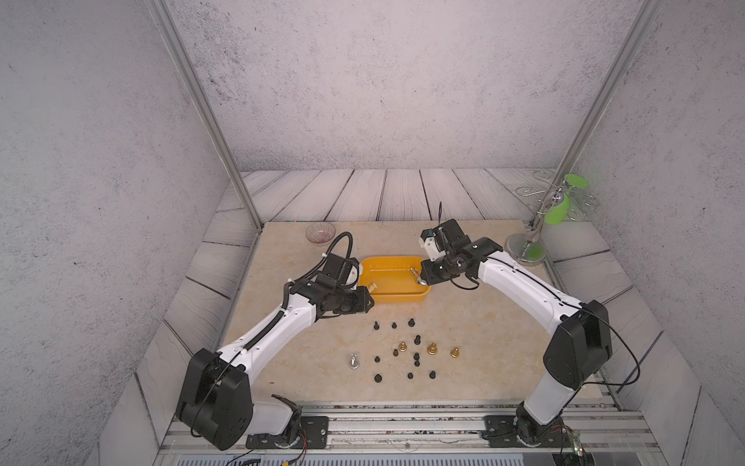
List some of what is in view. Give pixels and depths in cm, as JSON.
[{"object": "small clear glass bowl", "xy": [320, 233], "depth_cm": 118.3}, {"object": "aluminium rail frame", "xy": [594, 433], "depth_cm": 75.7}, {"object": "green cup on stand", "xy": [554, 216], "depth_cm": 101.4}]
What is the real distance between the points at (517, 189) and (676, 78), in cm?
42.3
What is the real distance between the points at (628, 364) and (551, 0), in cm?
97.5
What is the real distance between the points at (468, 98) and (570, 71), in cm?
28.2
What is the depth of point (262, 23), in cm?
74.8
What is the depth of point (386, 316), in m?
0.967
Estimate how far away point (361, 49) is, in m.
0.794
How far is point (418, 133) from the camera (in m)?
0.980
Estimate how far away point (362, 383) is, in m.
0.832
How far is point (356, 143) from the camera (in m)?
1.008
